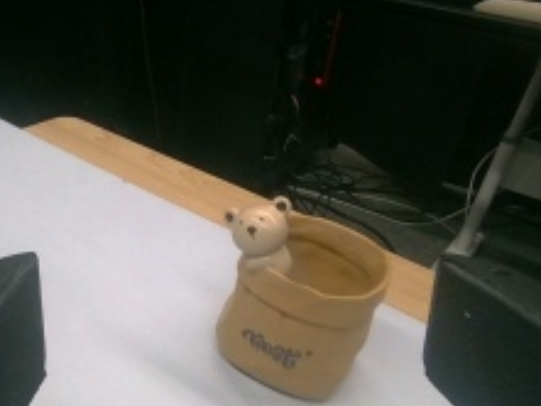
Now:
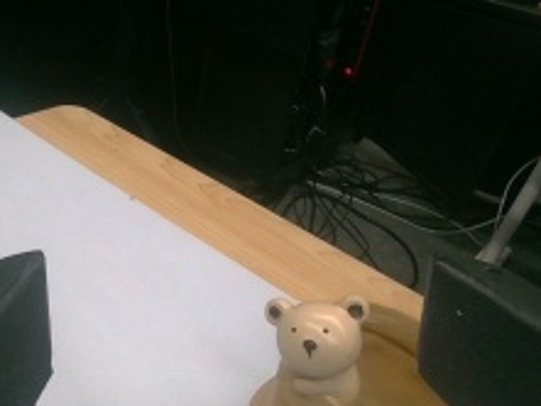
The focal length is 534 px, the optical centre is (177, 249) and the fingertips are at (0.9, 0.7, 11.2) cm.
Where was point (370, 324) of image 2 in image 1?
[304, 233]
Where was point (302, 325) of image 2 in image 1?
[247, 219]
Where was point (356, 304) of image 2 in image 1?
[281, 202]
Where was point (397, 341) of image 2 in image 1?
[326, 245]
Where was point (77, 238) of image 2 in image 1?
[82, 212]
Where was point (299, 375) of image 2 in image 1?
[248, 256]
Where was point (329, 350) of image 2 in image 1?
[264, 232]
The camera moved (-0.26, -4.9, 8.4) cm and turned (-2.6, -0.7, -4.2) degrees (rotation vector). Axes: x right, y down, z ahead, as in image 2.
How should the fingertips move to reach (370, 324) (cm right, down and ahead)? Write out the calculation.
Same point in image 1: (304, 233)
Lens distortion: small
Without the rotation = (304, 233) rotated by (2.6, 0.7, 4.2) degrees = (313, 218)
Parallax in y = 218 − 324 = -106 px
Pixels from centre = 218 − 249 = -31 px
Depth = (focal length × move down − pixels from centre × move ahead) / parallax = (534 × (-4.9) − (-31) × 8.4) / (-106) = (-2616.6 − (-260.4)) / (-106) = -2356.2 / (-106) = 22.2 cm
Right of the camera = (x − centre x) × depth / focal length = (370 − 177) × 22.2 / 534 = 8.0 cm
Down from the camera = (y − centre y) × depth / focal length = (324 − 249) × 22.2 / 534 = 3.1 cm
Offset = (right, down, depth) − fingertips = (8.0, 3.1, 22.2) − (0.9, 0.7, 11.2) = (7.1, 2.4, 11.0) cm
If I closed now, would that point be between the fingertips? no
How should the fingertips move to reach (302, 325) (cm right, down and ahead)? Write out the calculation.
Same point in image 1: (247, 219)
Lens distortion: small
Without the rotation = (247, 219) rotated by (2.6, 0.7, 4.2) degrees = (257, 200)
Parallax in y = 200 − 325 = -125 px
Pixels from centre = 200 − 249 = -49 px
Depth = (focal length × move down − pixels from centre × move ahead) / parallax = (534 × (-4.9) − (-49) × 8.4) / (-125) = (-2616.6 − (-411.6)) / (-125) = -2205 / (-125) = 17.6 cm
Right of the camera = (x − centre x) × depth / focal length = (302 − 177) × 17.6 / 534 = 4.1 cm
Down from the camera = (y − centre y) × depth / focal length = (325 − 249) × 17.6 / 534 = 2.5 cm
Offset = (right, down, depth) − fingertips = (4.1, 2.5, 17.6) − (0.9, 0.7, 11.2) = (3.2, 1.8, 6.4) cm
If I closed now, would that point be between the fingertips? no
